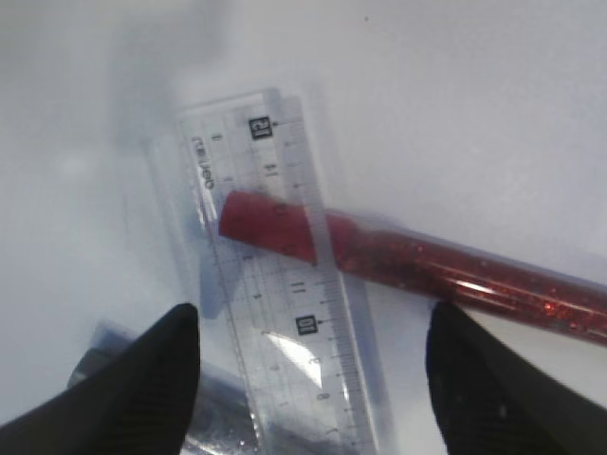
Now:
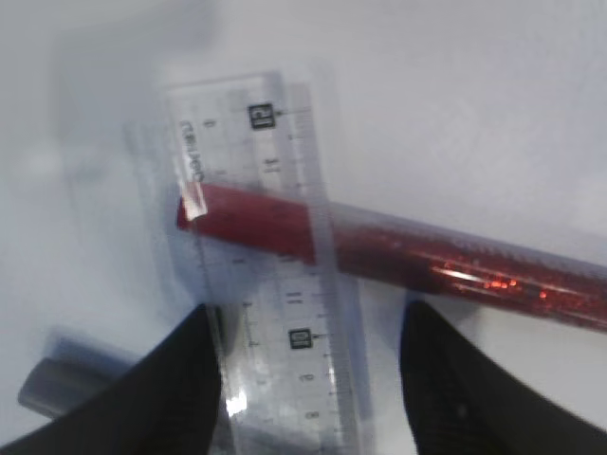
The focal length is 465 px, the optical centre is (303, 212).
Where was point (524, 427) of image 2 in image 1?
on the gripper
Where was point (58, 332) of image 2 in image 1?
[104, 324]
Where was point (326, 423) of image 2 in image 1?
[336, 403]
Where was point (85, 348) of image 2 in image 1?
[123, 340]
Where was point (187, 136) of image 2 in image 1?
[198, 150]
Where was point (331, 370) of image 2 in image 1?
[337, 352]
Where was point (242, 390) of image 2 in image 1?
[257, 375]
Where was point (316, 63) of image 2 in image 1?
[305, 78]
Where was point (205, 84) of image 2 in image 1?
[211, 104]
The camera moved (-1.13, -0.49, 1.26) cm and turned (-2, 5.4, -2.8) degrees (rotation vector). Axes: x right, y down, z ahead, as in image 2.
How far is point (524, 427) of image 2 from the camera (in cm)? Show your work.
In image 1: it moves with the camera, so can't triangulate
Depth ~ 6.8 cm
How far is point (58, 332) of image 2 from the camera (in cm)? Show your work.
In image 1: (104, 324)
Lens distortion: small
With the camera's turn undone = (104, 324) rotated by (2, -5.4, 2.8) degrees = (46, 301)
Disparity in y = 301 - 332 = -31 px
Pixels from centre = 301 - 212 = 89 px
Depth = (focal length * move down - pixels from centre * move ahead) / disparity = (465 * (-0.49) - 89 * 1.26) / (-31) = (-227.85 - 112.14) / (-31) = -339.99 / (-31) = 11.0 cm
